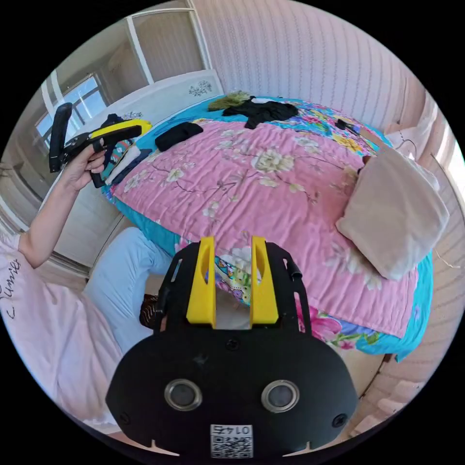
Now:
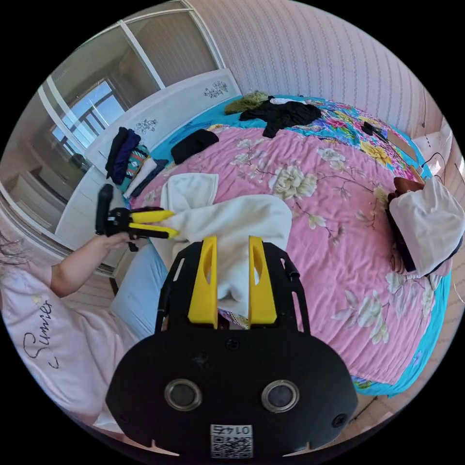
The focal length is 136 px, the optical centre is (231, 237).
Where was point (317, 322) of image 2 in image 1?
[310, 269]
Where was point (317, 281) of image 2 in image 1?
[303, 233]
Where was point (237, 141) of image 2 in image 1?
[220, 131]
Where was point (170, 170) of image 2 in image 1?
[154, 157]
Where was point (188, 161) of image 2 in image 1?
[173, 148]
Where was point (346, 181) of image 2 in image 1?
[319, 160]
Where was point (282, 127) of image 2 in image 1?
[262, 121]
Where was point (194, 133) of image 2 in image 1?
[178, 125]
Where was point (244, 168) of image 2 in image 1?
[228, 152]
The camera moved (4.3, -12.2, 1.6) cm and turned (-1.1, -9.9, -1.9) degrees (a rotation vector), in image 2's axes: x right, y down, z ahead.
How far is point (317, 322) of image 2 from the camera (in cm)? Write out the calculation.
Same point in image 1: (310, 269)
Lens distortion: too large to triangulate
Estimated depth ~ 25.5 cm
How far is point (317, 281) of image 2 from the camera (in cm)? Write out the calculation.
Same point in image 1: (303, 233)
Lens distortion: too large to triangulate
Estimated depth ~ 29.5 cm
